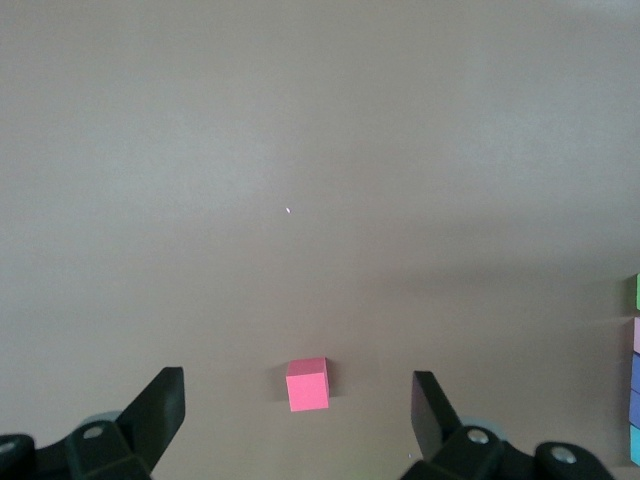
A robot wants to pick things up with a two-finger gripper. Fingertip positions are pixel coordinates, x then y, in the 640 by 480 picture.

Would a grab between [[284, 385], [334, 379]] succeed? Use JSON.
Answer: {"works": true}

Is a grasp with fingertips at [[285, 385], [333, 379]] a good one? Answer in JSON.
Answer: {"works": true}

